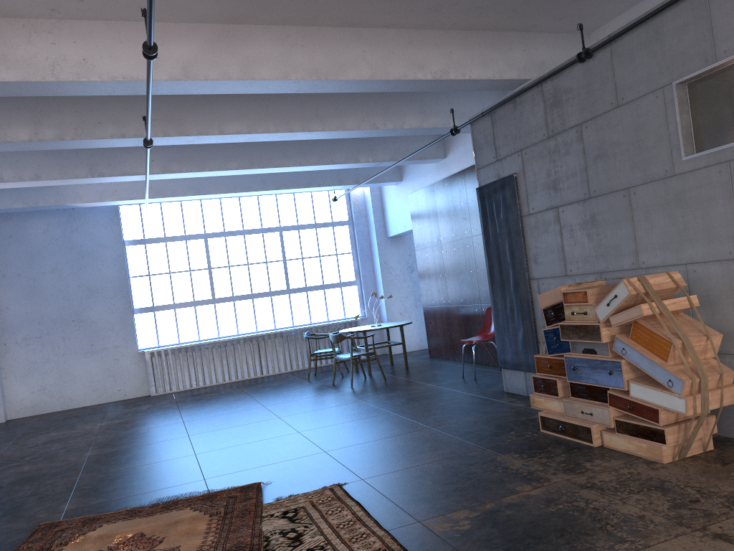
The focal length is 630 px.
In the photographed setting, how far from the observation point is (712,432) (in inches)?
174

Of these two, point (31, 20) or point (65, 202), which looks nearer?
point (31, 20)

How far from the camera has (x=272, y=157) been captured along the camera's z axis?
9602 mm

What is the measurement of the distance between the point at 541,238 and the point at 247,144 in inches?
195

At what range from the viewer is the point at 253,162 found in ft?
31.1

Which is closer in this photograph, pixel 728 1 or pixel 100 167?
pixel 728 1

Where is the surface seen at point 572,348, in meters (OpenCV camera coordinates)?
(1.49, 0.49, 5.29)

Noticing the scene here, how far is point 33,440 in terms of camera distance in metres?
8.80

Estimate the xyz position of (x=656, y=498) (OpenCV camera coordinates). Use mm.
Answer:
(1569, 1248, 3796)

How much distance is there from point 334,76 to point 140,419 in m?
6.08

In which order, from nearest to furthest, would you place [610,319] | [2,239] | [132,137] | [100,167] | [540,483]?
[540,483]
[610,319]
[132,137]
[100,167]
[2,239]

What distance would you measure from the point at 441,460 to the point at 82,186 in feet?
26.9

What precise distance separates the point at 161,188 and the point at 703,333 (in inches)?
359

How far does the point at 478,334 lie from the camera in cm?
939

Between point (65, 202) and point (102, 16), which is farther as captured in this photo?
point (65, 202)

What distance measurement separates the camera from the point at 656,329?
4.45 m

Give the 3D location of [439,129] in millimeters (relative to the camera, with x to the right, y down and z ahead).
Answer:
(604, -2150, 8541)

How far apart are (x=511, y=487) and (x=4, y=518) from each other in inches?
162

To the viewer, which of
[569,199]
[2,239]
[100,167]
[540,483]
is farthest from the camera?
[2,239]

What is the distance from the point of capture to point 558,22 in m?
6.65

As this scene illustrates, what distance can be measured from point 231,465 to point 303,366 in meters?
7.11

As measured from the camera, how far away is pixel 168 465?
6.25m

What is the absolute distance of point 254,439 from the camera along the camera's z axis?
6940mm
